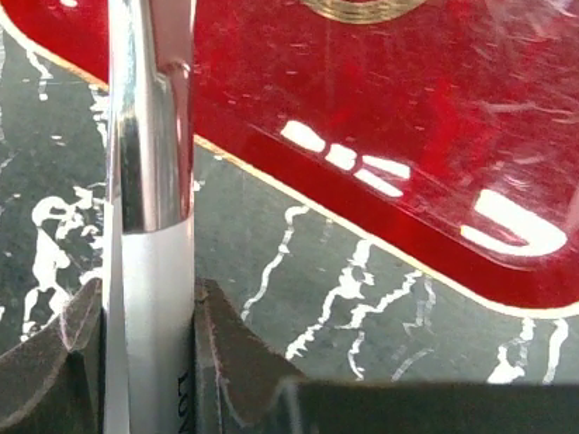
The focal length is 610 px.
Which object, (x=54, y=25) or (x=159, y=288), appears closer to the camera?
(x=159, y=288)

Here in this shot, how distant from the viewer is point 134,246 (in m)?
0.11

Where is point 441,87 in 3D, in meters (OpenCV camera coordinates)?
(0.048, -0.042, 0.208)

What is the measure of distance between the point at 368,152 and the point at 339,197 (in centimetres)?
1.9

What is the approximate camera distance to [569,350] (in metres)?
0.23

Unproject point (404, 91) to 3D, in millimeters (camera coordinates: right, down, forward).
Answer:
(37, -41, 211)

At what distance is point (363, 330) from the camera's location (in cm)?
25.1

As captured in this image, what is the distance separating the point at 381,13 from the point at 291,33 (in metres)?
0.03

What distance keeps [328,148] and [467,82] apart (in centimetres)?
5.0

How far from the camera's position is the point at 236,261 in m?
0.25

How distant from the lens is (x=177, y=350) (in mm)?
112

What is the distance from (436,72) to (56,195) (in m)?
0.16

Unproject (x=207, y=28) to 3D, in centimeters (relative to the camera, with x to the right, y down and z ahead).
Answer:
(-3.0, -6.7, 21.6)

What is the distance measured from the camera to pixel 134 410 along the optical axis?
110mm

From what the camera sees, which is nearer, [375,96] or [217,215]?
[375,96]

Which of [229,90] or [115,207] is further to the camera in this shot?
[229,90]

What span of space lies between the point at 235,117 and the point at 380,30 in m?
0.06

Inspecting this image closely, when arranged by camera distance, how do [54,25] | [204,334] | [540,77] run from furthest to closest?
[54,25] > [540,77] > [204,334]

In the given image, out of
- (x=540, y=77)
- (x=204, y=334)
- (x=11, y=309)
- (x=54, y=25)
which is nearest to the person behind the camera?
(x=204, y=334)

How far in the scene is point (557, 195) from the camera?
0.21m

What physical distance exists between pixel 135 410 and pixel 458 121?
147mm

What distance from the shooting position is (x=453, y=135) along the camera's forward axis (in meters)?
0.21

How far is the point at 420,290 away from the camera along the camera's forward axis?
24.0 centimetres
